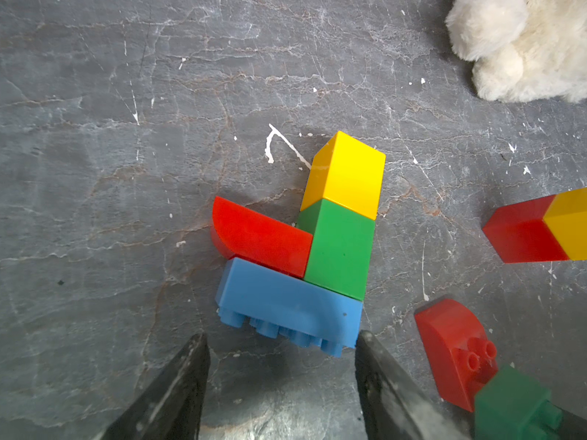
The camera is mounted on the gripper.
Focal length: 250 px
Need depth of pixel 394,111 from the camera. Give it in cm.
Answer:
19.8 cm.
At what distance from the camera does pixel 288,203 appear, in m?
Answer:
I'd estimate 0.149 m.
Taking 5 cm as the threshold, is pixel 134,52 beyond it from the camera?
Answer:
yes
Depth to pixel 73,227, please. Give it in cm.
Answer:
Depth: 10.9 cm.
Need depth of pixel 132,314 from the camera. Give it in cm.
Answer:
11.2 cm or so.
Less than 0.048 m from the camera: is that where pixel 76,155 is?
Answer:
no
